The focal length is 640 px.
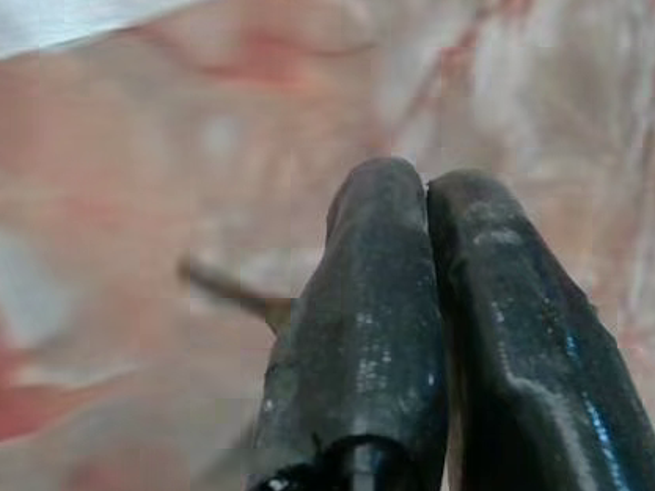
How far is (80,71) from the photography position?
148mm

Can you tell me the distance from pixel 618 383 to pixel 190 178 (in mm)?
136

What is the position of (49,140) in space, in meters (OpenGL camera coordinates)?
(-0.062, 0.024, -0.148)

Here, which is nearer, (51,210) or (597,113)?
(51,210)

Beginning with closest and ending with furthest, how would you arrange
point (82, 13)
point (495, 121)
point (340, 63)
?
point (82, 13)
point (340, 63)
point (495, 121)

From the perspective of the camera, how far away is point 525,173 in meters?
0.307

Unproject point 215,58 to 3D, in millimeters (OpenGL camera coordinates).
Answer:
(-30, 50, -171)

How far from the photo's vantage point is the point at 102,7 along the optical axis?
148 mm

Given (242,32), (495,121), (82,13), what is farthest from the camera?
(495,121)

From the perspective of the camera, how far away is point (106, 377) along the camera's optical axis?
0.172m

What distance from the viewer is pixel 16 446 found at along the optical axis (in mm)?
161

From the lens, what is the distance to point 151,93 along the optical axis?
0.529ft

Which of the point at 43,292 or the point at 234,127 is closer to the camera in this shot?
the point at 43,292

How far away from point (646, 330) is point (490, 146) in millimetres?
338

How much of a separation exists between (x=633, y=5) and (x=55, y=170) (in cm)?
34.7

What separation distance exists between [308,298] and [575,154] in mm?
317

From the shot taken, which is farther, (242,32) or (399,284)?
(242,32)

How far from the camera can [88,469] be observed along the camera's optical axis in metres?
0.175

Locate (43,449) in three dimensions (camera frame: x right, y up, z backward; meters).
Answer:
(-0.069, -0.050, -0.166)

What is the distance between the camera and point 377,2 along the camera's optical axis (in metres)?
0.209

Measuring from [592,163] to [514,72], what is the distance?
116 millimetres

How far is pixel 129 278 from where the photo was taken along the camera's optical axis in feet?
0.557

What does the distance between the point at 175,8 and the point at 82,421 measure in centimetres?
10.7
